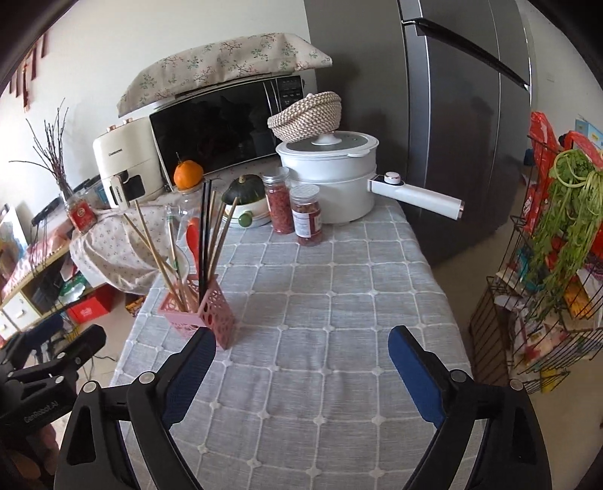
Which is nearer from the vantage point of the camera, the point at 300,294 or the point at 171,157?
the point at 300,294

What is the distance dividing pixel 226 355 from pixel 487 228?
113.0 cm

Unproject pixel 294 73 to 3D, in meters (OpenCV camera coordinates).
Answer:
(-0.025, -0.556, 0.505)

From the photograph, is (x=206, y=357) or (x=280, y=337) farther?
(x=280, y=337)

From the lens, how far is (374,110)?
1.814 ft

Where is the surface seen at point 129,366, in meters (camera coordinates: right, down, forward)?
(-0.317, 0.185, 0.305)

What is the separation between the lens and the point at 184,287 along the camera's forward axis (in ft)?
1.04

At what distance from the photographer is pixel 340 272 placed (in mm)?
424

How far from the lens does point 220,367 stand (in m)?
0.31

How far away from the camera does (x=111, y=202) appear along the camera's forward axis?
0.58m

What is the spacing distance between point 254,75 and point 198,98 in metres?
0.16

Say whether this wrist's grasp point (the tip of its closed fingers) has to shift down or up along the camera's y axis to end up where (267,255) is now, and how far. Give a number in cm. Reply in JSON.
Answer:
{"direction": "up", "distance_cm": 5.7}

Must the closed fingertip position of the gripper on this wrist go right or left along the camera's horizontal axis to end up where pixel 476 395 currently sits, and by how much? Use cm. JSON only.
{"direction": "right", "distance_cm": 6.0}

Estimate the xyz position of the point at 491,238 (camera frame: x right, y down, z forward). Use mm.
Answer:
(938, -134, 872)

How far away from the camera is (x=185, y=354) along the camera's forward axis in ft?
0.27

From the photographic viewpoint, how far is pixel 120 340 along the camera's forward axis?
0.71 meters

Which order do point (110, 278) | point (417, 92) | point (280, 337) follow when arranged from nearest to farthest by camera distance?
point (280, 337) → point (417, 92) → point (110, 278)

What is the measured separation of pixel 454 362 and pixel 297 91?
737mm

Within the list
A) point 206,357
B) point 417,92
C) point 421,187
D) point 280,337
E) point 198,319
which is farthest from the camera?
point 421,187

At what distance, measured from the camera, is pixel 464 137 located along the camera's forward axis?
45.9cm

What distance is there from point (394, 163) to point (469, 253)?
56.5 centimetres

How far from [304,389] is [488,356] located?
47.4cm

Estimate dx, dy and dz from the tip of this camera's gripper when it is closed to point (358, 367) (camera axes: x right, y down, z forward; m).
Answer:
(0.073, 0.102, 0.158)

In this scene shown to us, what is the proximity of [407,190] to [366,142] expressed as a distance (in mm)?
143

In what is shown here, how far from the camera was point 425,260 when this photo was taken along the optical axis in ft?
1.35

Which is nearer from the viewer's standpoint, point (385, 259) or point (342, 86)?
point (385, 259)

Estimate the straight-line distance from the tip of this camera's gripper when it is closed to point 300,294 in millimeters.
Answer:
270
